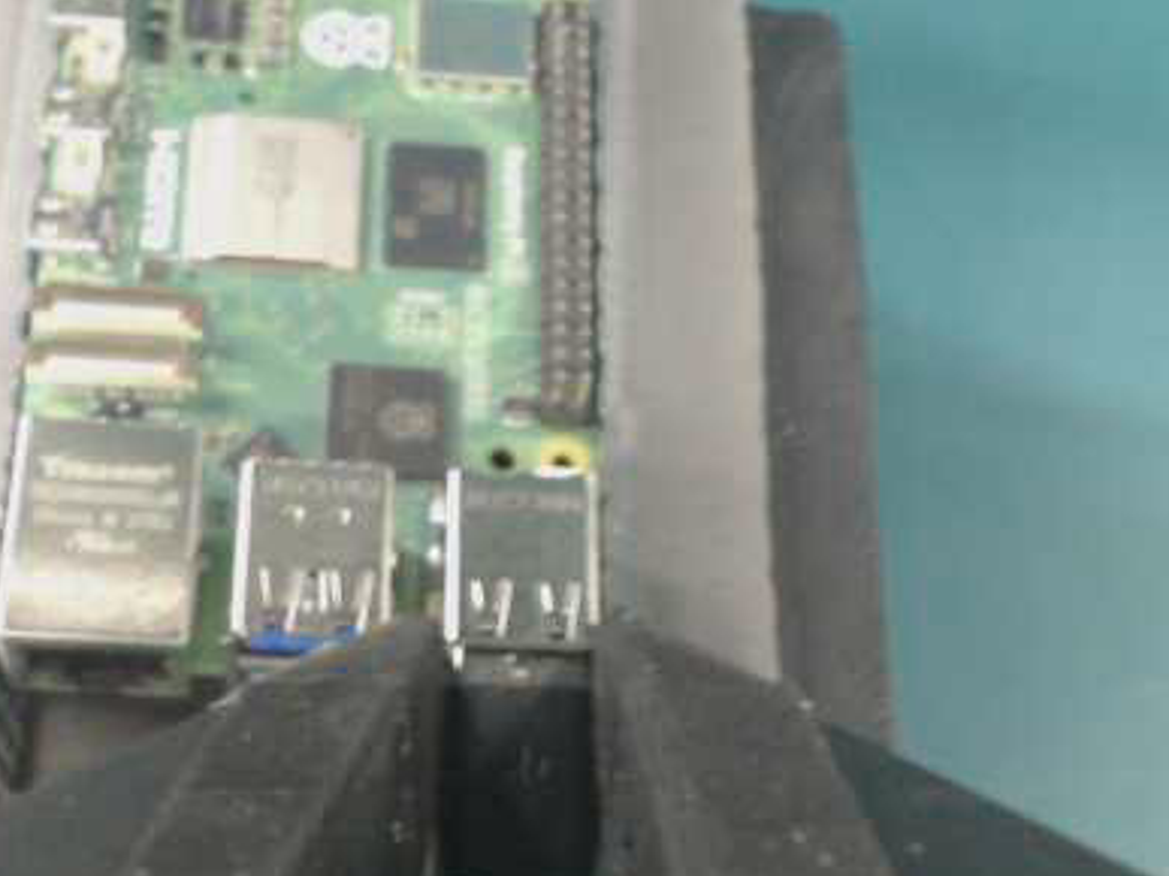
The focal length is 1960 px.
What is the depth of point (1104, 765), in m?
0.245
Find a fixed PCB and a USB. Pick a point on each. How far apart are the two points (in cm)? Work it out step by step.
Fixed PCB: pixel (330, 264), depth ≈ 19.7 cm
USB: pixel (521, 759), depth ≈ 16.8 cm
Gap in the image plane ≈ 5.2 cm
Depth gap = 19.7 - 16.8 = 2.9 cm
Total distance = √(gap in the image plane² + depth gap²) = √(5.2² + 2.9²) = 6.0 cm
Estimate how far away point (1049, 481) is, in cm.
26.3
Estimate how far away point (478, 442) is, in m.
0.189
